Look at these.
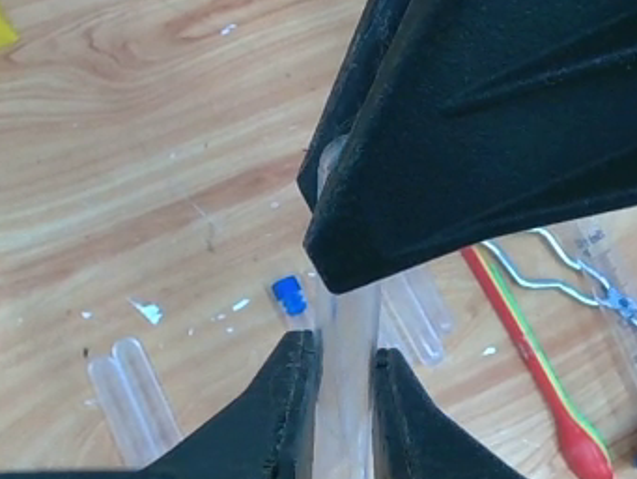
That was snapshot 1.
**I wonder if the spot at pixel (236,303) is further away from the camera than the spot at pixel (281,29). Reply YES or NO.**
NO

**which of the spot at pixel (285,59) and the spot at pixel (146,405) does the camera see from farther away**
The spot at pixel (285,59)

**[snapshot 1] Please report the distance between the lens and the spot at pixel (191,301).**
347 mm

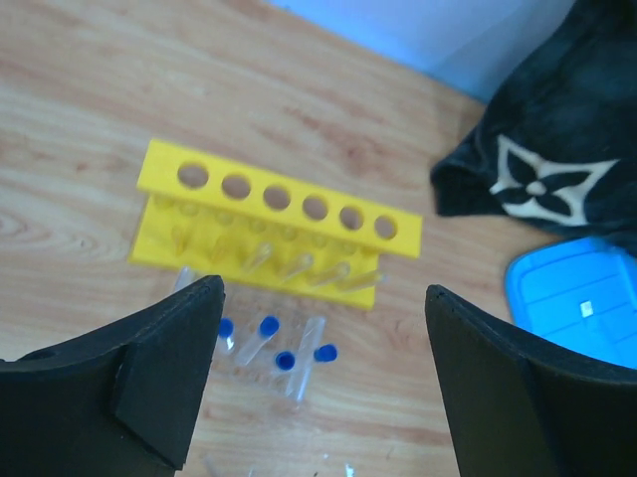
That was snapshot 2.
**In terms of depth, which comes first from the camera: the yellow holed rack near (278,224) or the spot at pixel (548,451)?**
The spot at pixel (548,451)

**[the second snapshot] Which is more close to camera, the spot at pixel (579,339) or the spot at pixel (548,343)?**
The spot at pixel (548,343)

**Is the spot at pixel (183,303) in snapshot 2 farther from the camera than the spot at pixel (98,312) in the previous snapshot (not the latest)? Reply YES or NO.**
NO

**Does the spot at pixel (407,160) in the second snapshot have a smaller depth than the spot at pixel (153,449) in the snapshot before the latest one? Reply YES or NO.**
NO

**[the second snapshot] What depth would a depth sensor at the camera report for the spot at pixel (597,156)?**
387 mm

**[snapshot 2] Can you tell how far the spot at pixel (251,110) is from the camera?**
414 mm

